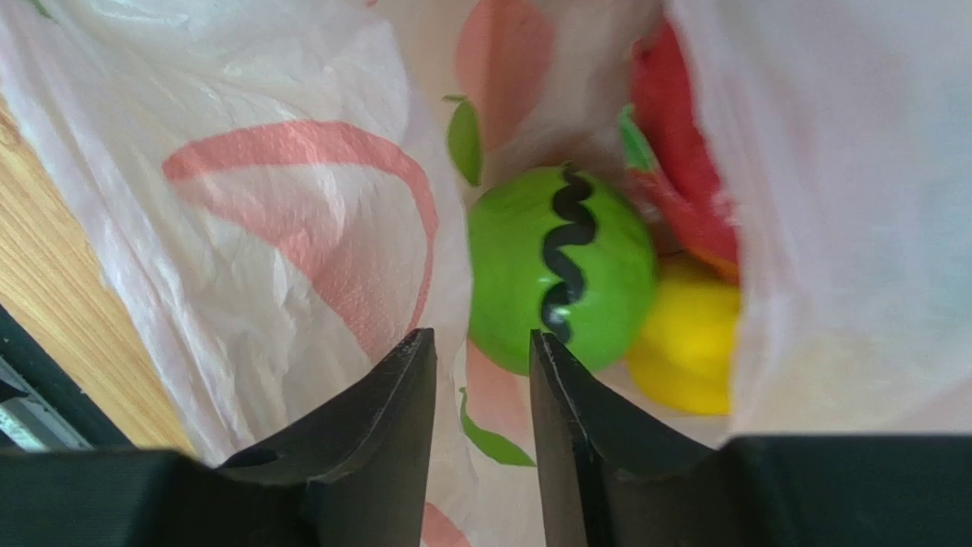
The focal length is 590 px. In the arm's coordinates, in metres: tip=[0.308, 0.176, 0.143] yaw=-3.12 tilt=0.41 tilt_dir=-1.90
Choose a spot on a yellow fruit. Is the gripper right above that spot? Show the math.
Yellow fruit: at (678, 355)
Where the gripper would land: (444, 184)
Error right in the picture ≈ 0.084 m
Error up in the picture ≈ -0.052 m
Picture right, in the arm's axes = (cos(yaw), sin(yaw)) = (cos(-3.12), sin(-3.12)) = (-1.000, -0.022)
Picture up, in the arm's axes = (-sin(yaw), cos(yaw)) = (0.022, -1.000)
Move = error right × picture right + error up × picture up = 0.084 × (-1.000, -0.022) + (-0.052) × (0.022, -1.000) = (-0.085, 0.050) m
Target = tip + move = (0.308, 0.176) + (-0.085, 0.050) = (0.223, 0.226) m
Length of the move = √((-0.085)² + 0.050²) = 0.099 m
Lined up (within 0.02 m)? 0.099 ≥ 0.02, so no
